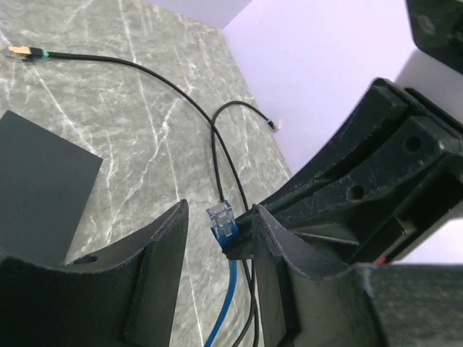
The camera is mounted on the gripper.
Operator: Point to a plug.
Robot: (223, 223)
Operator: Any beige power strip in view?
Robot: nope
